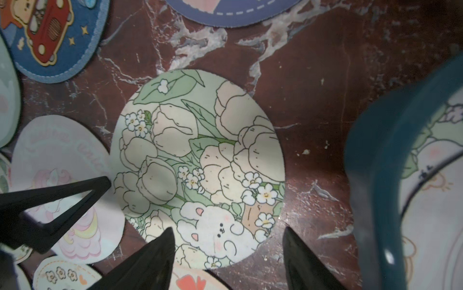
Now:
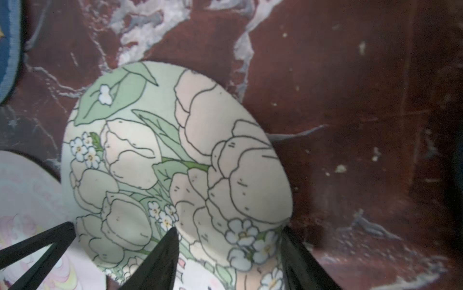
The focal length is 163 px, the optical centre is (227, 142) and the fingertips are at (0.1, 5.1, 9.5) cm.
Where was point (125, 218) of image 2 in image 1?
[156, 177]
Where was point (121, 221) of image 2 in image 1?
[153, 180]
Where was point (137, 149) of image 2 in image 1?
[179, 127]
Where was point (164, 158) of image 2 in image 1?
[200, 135]
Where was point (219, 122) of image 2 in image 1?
[245, 116]
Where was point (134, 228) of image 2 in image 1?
[162, 186]
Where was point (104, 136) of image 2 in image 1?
[155, 114]
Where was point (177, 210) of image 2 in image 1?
[204, 171]
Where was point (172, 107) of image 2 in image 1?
[213, 102]
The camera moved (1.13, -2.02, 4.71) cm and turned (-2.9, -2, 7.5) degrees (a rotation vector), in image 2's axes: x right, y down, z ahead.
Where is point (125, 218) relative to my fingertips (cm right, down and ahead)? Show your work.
Match in image 1: (156, 177)
Lens distortion: small
Without the rotation = (156, 177) rotated by (2.9, 2, -7.5) degrees = (168, 176)
Parallax in x = 168 - 125 = 43 px
Pixels from centre = 168 - 227 = -59 px
Depth = (focal length * move right - pixels from centre * move ahead) / parallax = (163 * 1.13 - (-59) * 4.71) / 43 = (184.19 - (-277.89)) / 43 = 462.08 / 43 = 10.7 cm
Right of the camera: about -6.7 cm
Down from the camera: about 4.6 cm
Offset = (right, down, depth) - fingertips = (-6.7, 4.6, 10.7) - (0.1, 5.1, 9.5) = (-6.8, -0.5, 1.2) cm
Is that point where the fingertips would close? no
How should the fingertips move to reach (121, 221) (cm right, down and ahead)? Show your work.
Match in image 1: (153, 180)
Lens distortion: small
Without the rotation = (153, 180) rotated by (2.9, 2, -7.5) degrees = (165, 180)
Parallax in x = 165 - 121 = 44 px
Pixels from centre = 165 - 227 = -62 px
Depth = (focal length * move right - pixels from centre * move ahead) / parallax = (163 * 1.13 - (-62) * 4.71) / 44 = (184.19 - (-292.02)) / 44 = 476.21 / 44 = 10.8 cm
Right of the camera: about -7.0 cm
Down from the camera: about 4.9 cm
Offset = (right, down, depth) - fingertips = (-7.0, 4.9, 10.8) - (0.1, 5.1, 9.5) = (-7.1, -0.2, 1.3) cm
Is that point where the fingertips would close? no
